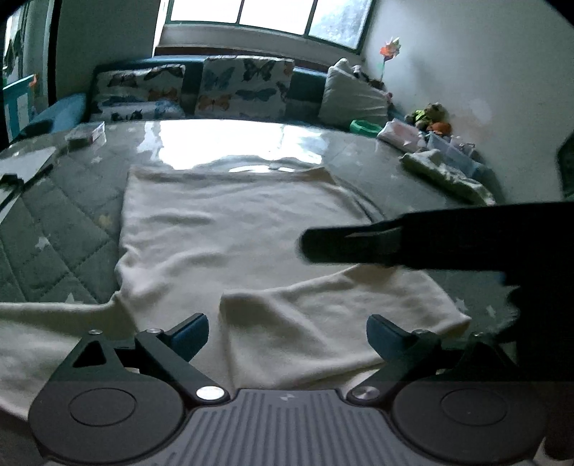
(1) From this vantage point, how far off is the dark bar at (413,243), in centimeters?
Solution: It's roughly 6.7 cm from the lens.
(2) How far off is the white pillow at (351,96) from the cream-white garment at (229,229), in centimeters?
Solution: 193.3 cm
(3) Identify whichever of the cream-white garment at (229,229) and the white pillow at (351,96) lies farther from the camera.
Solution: The white pillow is further away.
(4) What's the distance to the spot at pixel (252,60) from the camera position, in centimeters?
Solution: It's about 140.3 cm away.
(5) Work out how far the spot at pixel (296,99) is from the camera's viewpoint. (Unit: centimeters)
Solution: Around 172.6 cm.
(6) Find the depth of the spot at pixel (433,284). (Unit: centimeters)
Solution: Somewhere near 23.7 cm.
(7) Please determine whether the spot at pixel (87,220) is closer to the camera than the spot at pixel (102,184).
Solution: yes
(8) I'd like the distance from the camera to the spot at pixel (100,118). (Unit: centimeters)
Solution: 108.7 cm from the camera.
